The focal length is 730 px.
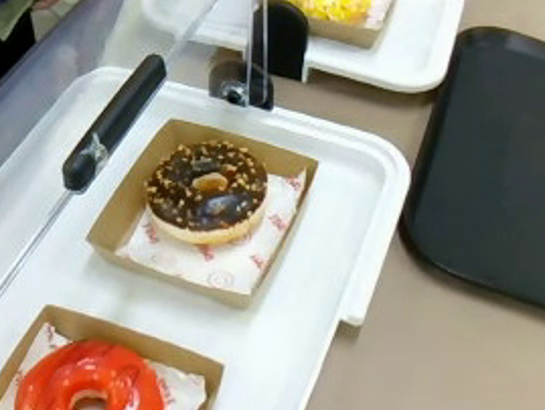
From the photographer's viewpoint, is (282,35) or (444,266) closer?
(444,266)

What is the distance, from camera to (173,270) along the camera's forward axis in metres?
0.52

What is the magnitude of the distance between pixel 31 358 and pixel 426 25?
52.5cm

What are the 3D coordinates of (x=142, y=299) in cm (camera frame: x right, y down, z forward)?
(-9.1, 6.6, 50.8)

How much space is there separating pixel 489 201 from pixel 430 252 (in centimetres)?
8.9

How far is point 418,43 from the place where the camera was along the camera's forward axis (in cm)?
73.0

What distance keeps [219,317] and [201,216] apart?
3.04 inches

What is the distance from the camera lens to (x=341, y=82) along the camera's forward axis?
68.8 centimetres

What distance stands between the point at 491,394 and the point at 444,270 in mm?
103

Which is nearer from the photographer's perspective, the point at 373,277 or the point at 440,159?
the point at 373,277

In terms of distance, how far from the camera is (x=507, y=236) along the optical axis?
0.58 meters

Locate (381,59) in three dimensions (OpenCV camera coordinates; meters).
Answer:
(0.109, -0.142, 0.709)

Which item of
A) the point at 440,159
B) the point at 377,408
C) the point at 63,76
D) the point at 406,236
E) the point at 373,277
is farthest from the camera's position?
the point at 440,159

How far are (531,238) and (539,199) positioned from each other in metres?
0.05

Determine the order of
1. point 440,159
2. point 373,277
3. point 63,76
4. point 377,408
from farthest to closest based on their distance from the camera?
point 440,159, point 373,277, point 377,408, point 63,76

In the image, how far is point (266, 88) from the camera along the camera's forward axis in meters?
0.60

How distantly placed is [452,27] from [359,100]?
0.15 meters

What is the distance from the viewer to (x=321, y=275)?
1.762 feet

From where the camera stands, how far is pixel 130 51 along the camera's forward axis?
49.8 cm

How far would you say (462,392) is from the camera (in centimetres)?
48.5

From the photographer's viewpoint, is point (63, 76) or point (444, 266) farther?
point (444, 266)

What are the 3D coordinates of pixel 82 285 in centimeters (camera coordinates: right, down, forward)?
(-13.6, 5.7, 51.2)

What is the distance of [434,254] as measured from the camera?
0.55 m
